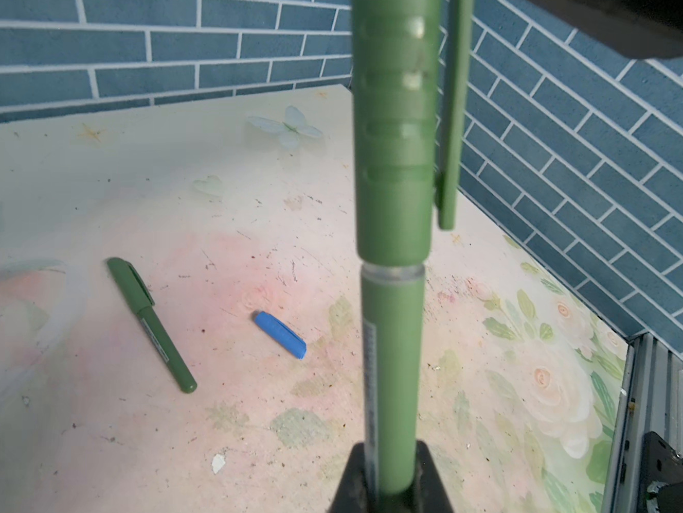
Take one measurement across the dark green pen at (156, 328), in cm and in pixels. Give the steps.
Real span ≈ 14.2 cm
Edges: (113, 257), (194, 390)
Apparent span = √((194 - 113)² + (390 - 257)²) = 156 px
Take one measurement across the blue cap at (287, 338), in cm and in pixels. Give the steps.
Real span ≈ 5.9 cm
Edges: (257, 313), (305, 353)
Apparent span = √((305 - 257)² + (353 - 313)²) = 62 px
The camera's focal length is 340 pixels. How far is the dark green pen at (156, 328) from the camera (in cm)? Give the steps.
Distance = focal length · real span / apparent span = 340 · 14.2 / 156 = 30.9 cm
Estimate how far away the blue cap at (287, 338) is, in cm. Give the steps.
Distance = focal length · real span / apparent span = 340 · 5.9 / 62 = 32.4 cm
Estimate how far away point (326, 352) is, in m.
0.354
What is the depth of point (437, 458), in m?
0.335
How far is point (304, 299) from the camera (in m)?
0.380
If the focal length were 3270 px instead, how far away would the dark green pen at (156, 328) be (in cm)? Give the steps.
Distance = focal length · real span / apparent span = 3270 · 14.2 / 156 = 297.7 cm
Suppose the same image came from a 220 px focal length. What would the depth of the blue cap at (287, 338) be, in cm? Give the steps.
Distance = focal length · real span / apparent span = 220 · 5.9 / 62 = 20.9 cm
